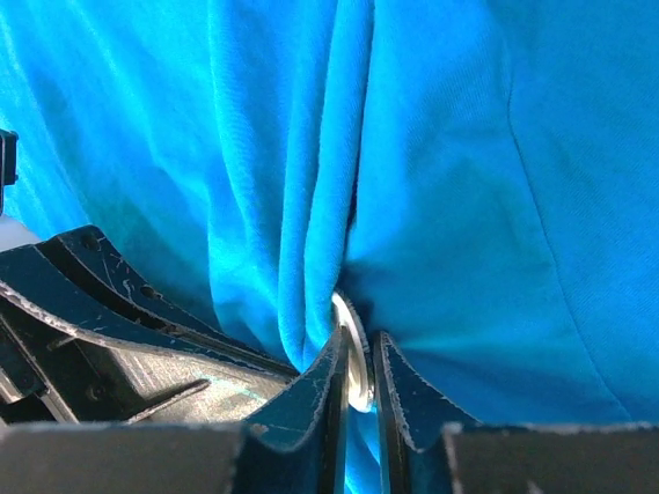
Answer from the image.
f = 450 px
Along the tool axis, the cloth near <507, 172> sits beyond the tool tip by 1.8 cm.
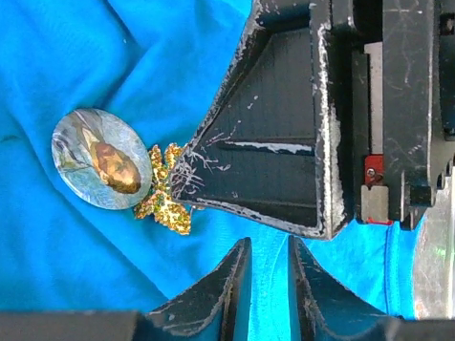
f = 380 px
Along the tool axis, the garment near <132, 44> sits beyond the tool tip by 8.0 cm.
